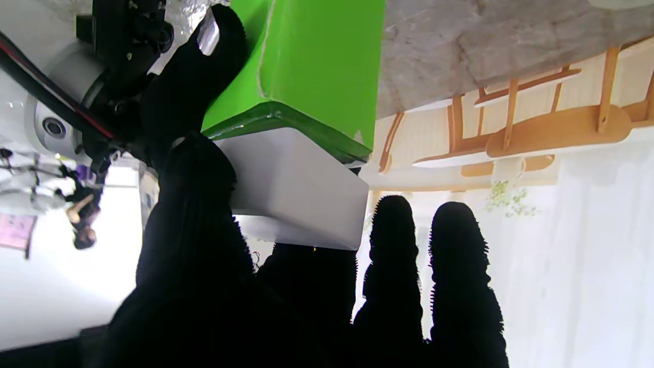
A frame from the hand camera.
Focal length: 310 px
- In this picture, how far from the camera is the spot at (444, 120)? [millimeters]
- Approximately 597 mm.
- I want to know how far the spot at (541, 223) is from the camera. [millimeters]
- 396 mm, roughly.
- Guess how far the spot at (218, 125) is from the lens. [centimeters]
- The camera is 13.1 cm from the spot at (218, 125).
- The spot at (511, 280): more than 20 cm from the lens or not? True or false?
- true
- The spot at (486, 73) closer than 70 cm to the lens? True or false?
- true
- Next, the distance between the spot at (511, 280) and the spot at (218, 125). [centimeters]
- About 41.6 cm.
